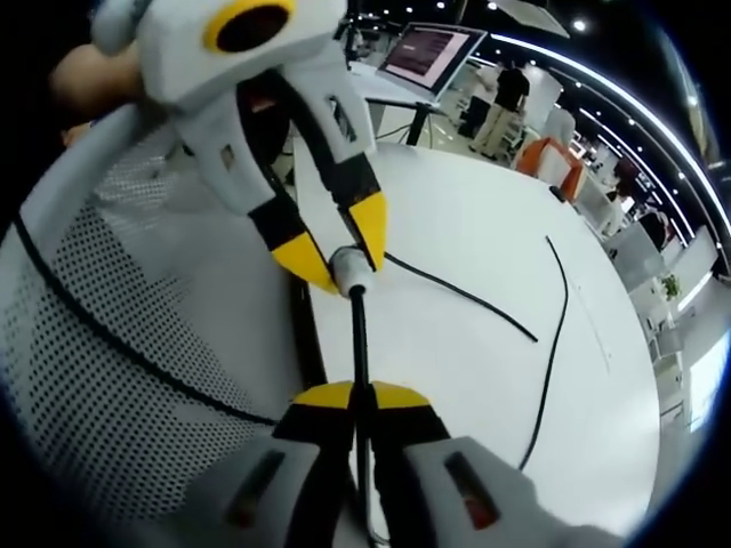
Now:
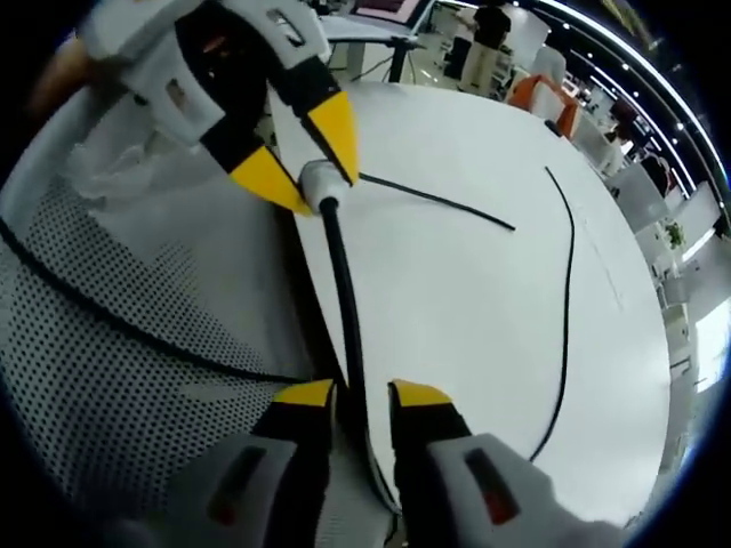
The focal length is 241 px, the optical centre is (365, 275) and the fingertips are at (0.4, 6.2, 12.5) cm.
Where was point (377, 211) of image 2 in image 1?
[394, 293]
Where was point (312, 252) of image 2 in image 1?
[322, 316]
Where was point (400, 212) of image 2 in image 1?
[412, 296]
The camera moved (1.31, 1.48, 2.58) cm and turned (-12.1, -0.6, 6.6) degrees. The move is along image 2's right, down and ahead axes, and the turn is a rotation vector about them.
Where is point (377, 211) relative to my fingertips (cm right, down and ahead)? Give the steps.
Same point in image 1: (394, 293)
Lens distortion: too large to triangulate
Estimated depth ≈ 27.6 cm
Right of the camera ≈ 1.4 cm
Down from the camera ≈ -7.5 cm
Offset = (right, down, depth) − fingertips = (1.4, -7.5, 27.6) − (0.4, 6.2, 12.5) = (1.0, -13.7, 15.1) cm
Between the fingers? no
